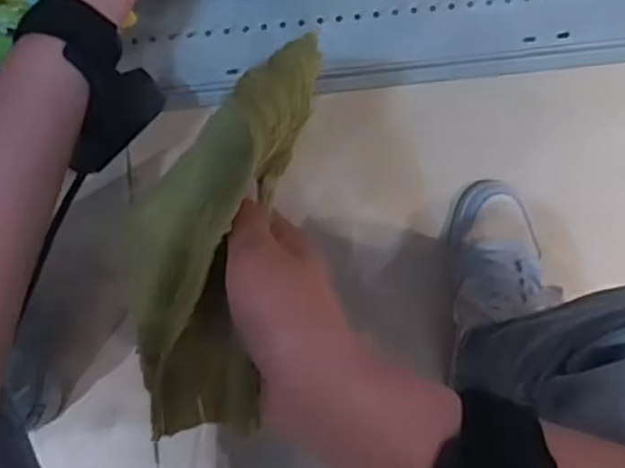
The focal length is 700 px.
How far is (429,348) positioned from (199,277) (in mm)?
521

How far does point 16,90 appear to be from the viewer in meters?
0.345

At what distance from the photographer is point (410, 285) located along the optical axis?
0.784m

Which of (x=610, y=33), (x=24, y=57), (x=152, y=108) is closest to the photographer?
(x=24, y=57)

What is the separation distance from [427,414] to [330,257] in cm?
55.2

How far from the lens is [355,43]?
63.7cm

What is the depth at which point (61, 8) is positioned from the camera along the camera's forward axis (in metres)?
0.376

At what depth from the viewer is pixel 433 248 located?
788 millimetres

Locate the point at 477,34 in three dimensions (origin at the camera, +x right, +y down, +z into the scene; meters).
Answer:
(0.148, -0.180, 0.630)

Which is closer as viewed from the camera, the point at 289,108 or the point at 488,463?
the point at 488,463

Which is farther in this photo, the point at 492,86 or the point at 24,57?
the point at 492,86

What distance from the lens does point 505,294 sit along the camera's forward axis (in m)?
0.679

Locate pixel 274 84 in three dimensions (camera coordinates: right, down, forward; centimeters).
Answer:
(-1.7, -6.7, 31.2)

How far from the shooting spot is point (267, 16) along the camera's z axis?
0.635 m

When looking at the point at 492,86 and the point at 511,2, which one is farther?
the point at 492,86

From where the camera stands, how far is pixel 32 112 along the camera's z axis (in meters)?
0.342

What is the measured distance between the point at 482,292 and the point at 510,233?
9.2 cm

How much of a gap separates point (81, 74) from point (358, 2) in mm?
332

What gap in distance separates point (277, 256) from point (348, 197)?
0.506m

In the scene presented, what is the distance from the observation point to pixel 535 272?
73.0 cm

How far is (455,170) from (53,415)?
539mm

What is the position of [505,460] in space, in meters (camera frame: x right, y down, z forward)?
(0.069, 0.081, 0.250)

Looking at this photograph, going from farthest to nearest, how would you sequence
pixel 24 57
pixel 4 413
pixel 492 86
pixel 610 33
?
pixel 492 86, pixel 610 33, pixel 4 413, pixel 24 57
